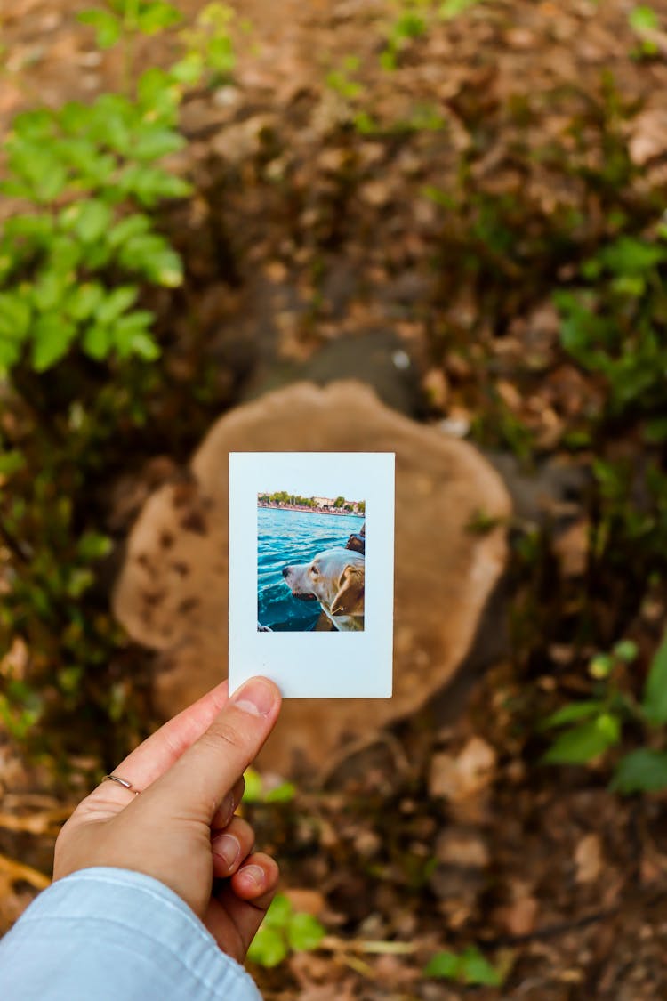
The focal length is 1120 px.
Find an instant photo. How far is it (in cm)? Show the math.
Position in the image: (311, 573)
Edge pixels: (307, 453), (317, 697)
Size in the image = √((317 - 307)² + (697 - 453)²) = 244 px
Physical size ≈ 9.3 cm
Depth = focal length × physical size / size in the image = 1120 × 9.3 / 244 = 42.7 cm
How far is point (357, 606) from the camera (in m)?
0.43
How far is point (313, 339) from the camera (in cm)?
63.2
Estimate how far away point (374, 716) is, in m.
0.58
